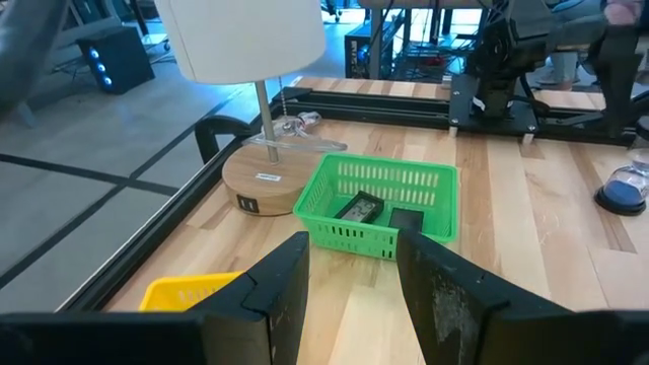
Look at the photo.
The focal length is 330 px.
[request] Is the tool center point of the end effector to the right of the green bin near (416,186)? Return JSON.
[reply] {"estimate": false}
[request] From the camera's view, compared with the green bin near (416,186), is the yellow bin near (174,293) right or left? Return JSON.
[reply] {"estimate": "left"}
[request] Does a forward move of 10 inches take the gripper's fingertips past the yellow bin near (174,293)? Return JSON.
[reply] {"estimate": true}
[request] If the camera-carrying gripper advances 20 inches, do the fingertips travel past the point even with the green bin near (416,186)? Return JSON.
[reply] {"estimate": true}
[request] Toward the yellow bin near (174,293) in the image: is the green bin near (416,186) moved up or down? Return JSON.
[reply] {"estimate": "down"}
